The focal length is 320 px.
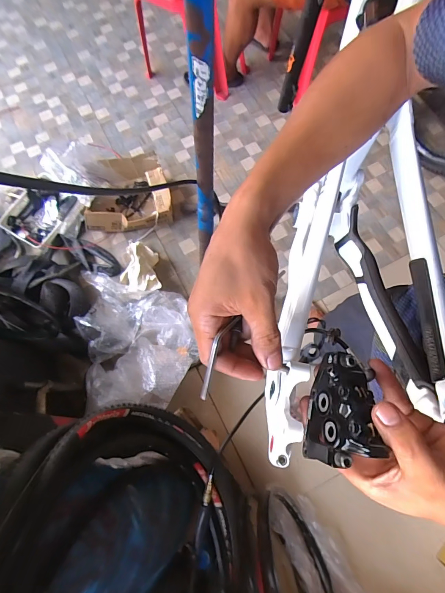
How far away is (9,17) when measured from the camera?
6.501 feet

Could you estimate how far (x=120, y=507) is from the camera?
0.700 meters

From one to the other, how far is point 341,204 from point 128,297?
0.992m

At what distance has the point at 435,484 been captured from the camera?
21.3 centimetres

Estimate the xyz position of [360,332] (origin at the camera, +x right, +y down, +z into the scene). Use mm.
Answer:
(286, 74, 665)

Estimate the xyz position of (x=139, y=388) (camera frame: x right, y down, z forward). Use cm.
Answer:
(-29.6, 32.8, 115.4)

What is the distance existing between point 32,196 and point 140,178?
0.518m

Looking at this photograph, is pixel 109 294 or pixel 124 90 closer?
pixel 109 294

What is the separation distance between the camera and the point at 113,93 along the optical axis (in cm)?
178.4

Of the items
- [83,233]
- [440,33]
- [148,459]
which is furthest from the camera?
[83,233]

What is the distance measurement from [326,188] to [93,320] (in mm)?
1015

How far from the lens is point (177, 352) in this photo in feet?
4.029

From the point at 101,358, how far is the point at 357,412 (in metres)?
1.125

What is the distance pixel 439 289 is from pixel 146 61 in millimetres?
2021

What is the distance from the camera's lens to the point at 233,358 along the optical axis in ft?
0.908

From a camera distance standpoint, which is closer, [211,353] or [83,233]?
[211,353]

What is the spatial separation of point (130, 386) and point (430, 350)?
1.011m

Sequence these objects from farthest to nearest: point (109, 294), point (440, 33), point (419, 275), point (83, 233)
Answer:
1. point (83, 233)
2. point (109, 294)
3. point (419, 275)
4. point (440, 33)

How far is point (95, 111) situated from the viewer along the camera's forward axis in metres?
1.704

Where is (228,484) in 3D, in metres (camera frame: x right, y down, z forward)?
(0.018, 0.538, 0.924)

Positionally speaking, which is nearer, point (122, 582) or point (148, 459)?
point (122, 582)

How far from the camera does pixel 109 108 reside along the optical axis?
5.707ft

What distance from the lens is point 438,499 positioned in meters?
0.216
